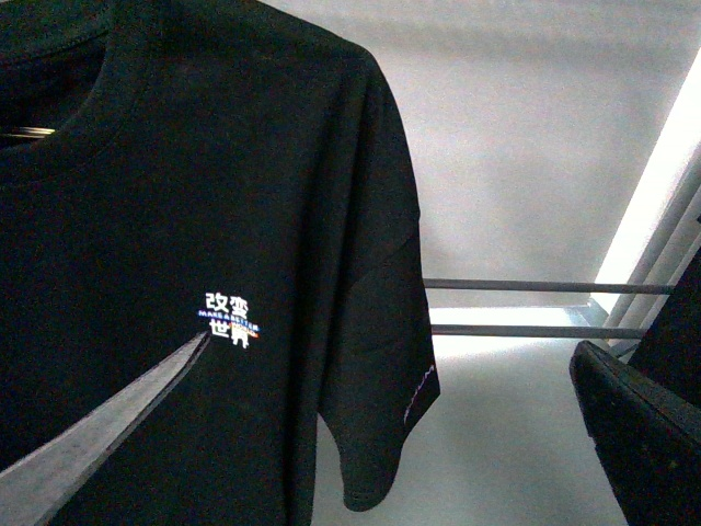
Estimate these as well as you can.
> How far in front of the end effector tip, along its axis, is the black T-shirt at [220, 197]?
Ignoring sideways offset, the black T-shirt at [220, 197] is ahead of the fingertips along the approach axis by 176 mm.
> Where does the black T-shirt at [220, 197] sit, left or right, with respect to the gripper?
The lateral correction needed for the black T-shirt at [220, 197] is to the left.
